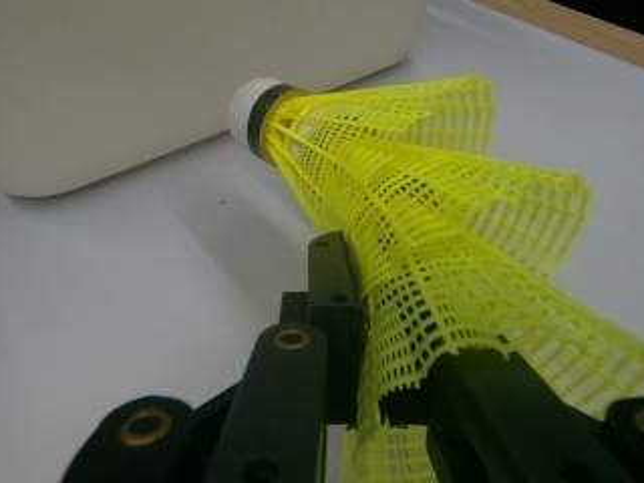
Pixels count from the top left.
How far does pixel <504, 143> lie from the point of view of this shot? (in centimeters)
Estimated at 21.7 cm.
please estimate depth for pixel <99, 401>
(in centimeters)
Approximately 13.4 cm.
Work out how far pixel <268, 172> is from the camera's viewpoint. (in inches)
Depth: 7.9 in.
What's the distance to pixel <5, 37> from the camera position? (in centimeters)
Pixel <5, 37> sits about 13.4 cm away.
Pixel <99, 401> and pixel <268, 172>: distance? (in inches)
approx 4.5 in
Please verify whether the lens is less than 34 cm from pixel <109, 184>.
yes
